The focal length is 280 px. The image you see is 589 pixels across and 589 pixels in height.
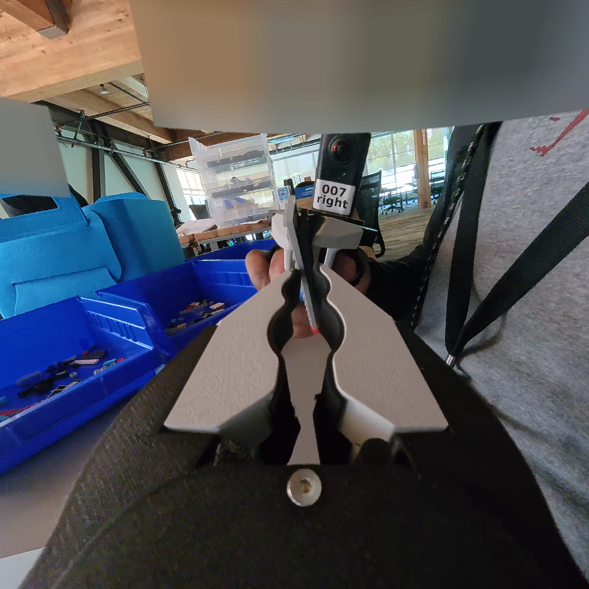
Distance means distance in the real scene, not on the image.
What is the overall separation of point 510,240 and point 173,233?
87.0 centimetres

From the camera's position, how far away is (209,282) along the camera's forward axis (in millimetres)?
655

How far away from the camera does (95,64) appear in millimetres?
3185

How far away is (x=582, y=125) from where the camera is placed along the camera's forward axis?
12.8 cm

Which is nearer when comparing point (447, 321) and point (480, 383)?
point (480, 383)

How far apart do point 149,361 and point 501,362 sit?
0.363m

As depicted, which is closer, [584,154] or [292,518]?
[292,518]

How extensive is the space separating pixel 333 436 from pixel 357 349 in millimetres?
173

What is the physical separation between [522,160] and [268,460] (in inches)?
10.32

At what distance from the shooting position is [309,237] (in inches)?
5.86

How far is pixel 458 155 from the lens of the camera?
220 mm

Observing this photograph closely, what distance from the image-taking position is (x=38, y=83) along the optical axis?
328.8 cm

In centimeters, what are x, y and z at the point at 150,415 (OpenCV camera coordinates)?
(-3.4, 2.9, 6.7)

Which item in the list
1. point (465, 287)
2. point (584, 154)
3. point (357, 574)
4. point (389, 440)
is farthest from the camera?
point (465, 287)

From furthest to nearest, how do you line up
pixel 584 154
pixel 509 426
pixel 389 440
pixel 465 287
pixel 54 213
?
pixel 54 213
pixel 465 287
pixel 509 426
pixel 584 154
pixel 389 440

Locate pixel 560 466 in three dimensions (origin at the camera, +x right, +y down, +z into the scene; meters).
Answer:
(0.122, 0.079, 0.123)

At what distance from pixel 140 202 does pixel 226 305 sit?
1.026 feet

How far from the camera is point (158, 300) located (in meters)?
0.633

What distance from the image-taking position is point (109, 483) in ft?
0.181

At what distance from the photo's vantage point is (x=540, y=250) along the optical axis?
13.0 cm

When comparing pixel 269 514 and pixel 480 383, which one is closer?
pixel 269 514

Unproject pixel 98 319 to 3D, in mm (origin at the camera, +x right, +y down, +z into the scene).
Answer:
(-331, 43, 482)

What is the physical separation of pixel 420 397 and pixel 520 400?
117 millimetres
